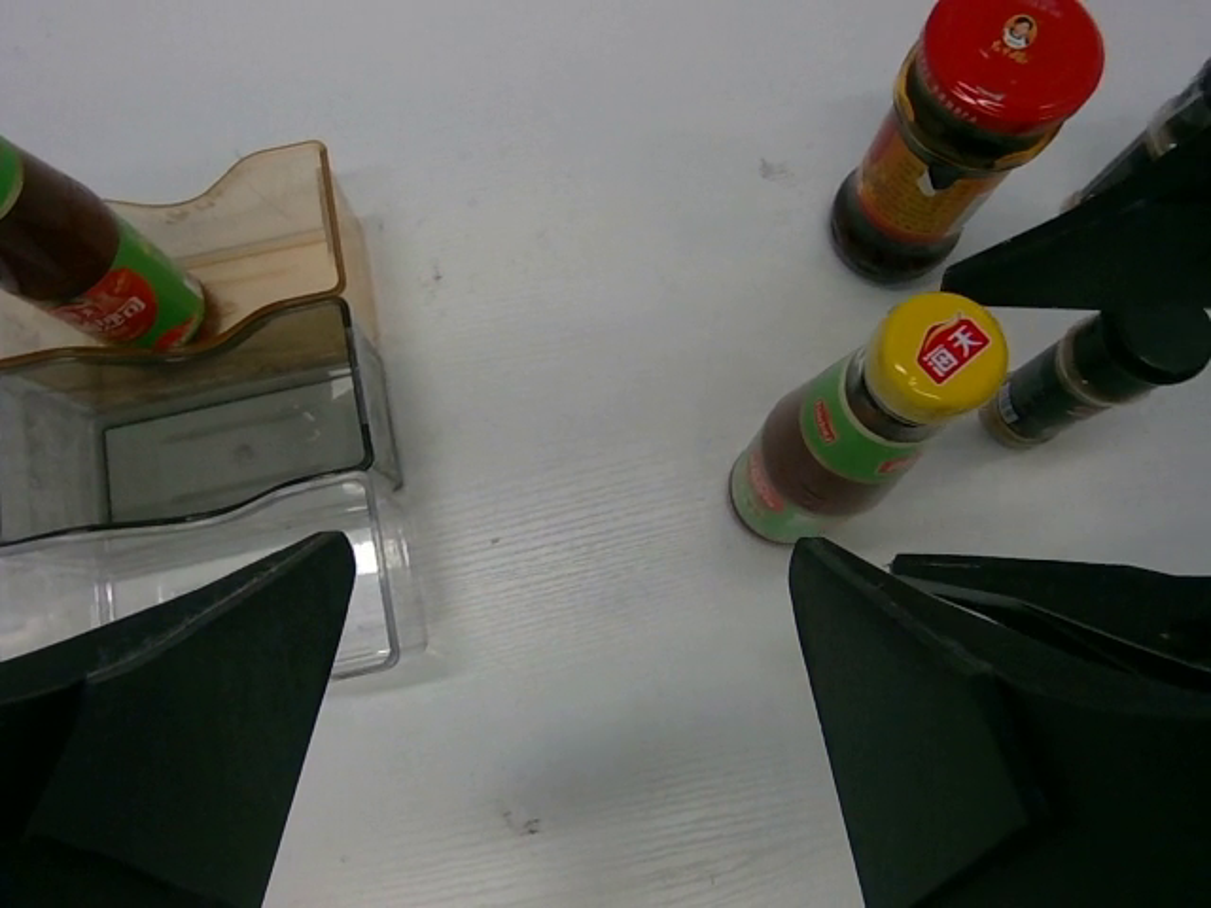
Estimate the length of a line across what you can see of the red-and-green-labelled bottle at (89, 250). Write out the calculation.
True size ≈ 4.9 cm
Edges: (53, 313), (112, 212)
Size in the image = √((112 − 53)² + (313 − 212)²) = 117 px
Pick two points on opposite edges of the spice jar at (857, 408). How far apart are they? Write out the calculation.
True size ≈ 3.8 cm
Edges: (823, 371), (909, 464)
Size in the image = √((909 − 823)² + (464 − 371)²) = 127 px
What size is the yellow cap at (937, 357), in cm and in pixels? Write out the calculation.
True size ≈ 3.4 cm
Edges: (887, 408), (985, 310)
Size in the image = √((985 − 887)² + (408 − 310)²) = 139 px
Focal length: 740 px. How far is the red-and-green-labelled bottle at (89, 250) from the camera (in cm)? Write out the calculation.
Distance = focal length × true size ÷ size in the image = 740 × 4.9 ÷ 117 = 31.0 cm
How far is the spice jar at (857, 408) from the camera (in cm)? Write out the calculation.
Distance = focal length × true size ÷ size in the image = 740 × 3.8 ÷ 127 = 22.1 cm
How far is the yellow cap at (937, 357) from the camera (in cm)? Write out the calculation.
Distance = focal length × true size ÷ size in the image = 740 × 3.4 ÷ 139 = 18.1 cm
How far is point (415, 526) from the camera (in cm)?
36.0
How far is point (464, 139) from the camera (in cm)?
41.1
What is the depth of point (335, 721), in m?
0.34
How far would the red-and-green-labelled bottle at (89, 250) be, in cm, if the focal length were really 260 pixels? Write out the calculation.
Distance = focal length × true size ÷ size in the image = 260 × 4.9 ÷ 117 = 10.9 cm
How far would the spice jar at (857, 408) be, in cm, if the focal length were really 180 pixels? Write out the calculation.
Distance = focal length × true size ÷ size in the image = 180 × 3.8 ÷ 127 = 5.4 cm
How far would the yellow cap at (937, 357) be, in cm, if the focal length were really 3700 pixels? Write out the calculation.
Distance = focal length × true size ÷ size in the image = 3700 × 3.4 ÷ 139 = 90.5 cm
